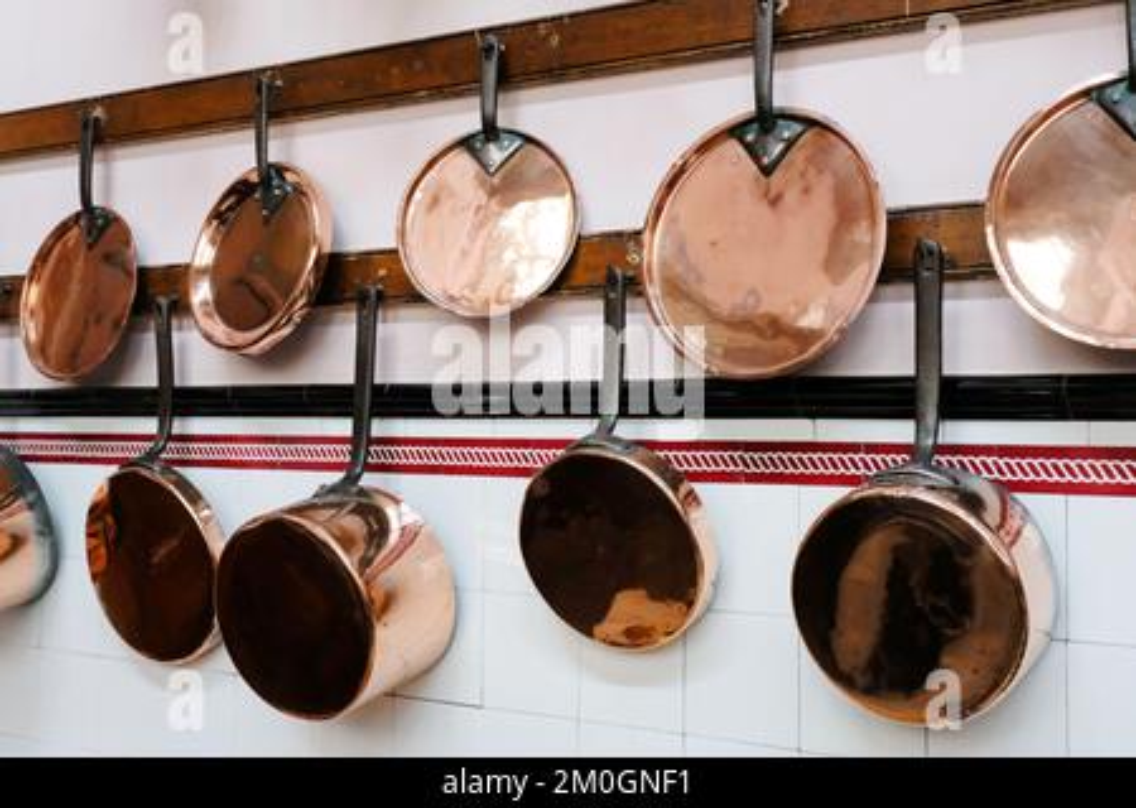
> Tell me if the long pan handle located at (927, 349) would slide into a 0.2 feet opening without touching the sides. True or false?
true
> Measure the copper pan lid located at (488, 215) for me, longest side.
1.0 feet
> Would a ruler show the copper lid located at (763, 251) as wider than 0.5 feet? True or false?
true
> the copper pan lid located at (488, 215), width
0.7 feet
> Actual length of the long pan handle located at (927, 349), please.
0.7 feet
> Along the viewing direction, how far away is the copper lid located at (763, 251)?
5.7 feet
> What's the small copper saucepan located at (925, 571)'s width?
0.8 feet
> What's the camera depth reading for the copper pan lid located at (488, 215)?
6.2 feet
